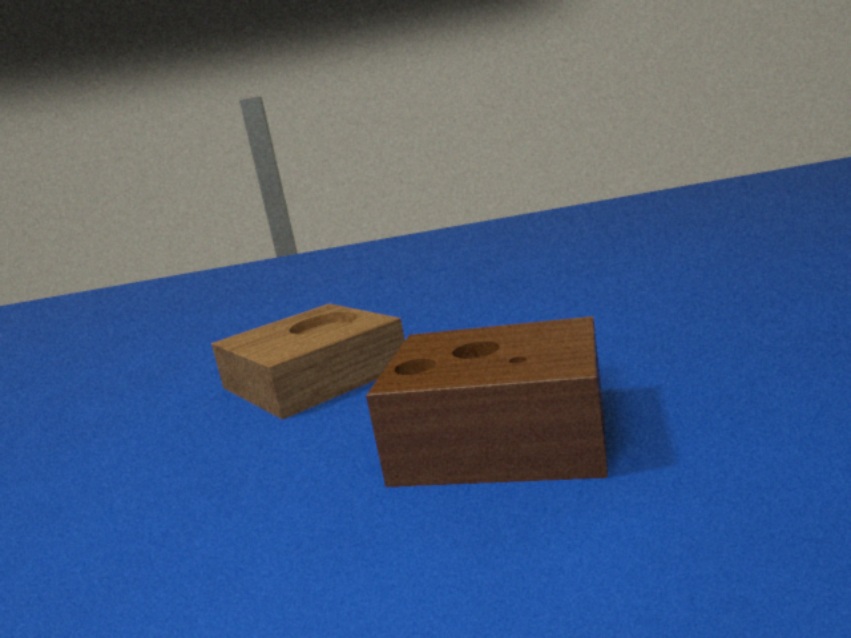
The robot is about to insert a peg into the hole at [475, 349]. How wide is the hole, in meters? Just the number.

0.022

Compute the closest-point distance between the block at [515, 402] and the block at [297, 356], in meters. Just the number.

0.065

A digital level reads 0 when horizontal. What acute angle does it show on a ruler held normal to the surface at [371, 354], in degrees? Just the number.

0

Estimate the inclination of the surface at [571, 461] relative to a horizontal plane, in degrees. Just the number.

90

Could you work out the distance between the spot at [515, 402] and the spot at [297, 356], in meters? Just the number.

0.162

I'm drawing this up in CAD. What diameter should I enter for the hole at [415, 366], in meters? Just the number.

0.019

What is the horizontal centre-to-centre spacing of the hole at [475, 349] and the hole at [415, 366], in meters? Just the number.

0.030

